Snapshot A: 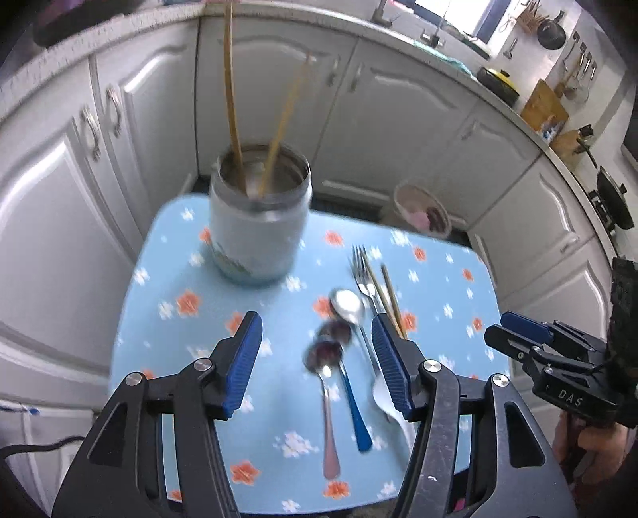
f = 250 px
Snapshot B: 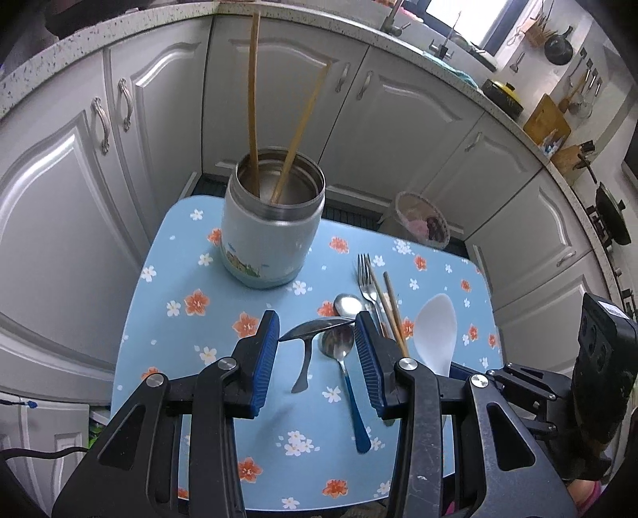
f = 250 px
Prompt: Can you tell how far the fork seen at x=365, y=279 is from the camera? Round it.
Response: about 33 centimetres

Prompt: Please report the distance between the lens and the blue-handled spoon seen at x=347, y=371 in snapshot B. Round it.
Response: about 26 centimetres

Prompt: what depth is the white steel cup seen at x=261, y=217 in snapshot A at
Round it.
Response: about 19 centimetres

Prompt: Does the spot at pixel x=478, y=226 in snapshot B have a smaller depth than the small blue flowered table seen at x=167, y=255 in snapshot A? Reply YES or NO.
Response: NO

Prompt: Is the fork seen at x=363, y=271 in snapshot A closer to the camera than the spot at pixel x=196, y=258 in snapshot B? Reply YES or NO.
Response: NO

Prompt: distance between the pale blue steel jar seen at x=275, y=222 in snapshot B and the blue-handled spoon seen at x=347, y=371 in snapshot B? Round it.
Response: about 18 centimetres

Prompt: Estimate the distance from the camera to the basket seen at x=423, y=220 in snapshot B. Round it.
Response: about 97 centimetres

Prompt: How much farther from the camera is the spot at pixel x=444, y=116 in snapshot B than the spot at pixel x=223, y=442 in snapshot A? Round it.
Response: 46 centimetres

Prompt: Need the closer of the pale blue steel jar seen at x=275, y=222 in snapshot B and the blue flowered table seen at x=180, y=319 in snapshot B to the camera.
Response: the pale blue steel jar

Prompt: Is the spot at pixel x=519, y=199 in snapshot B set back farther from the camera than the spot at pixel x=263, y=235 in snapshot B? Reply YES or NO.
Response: YES

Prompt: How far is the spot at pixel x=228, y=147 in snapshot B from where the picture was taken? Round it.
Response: about 81 centimetres

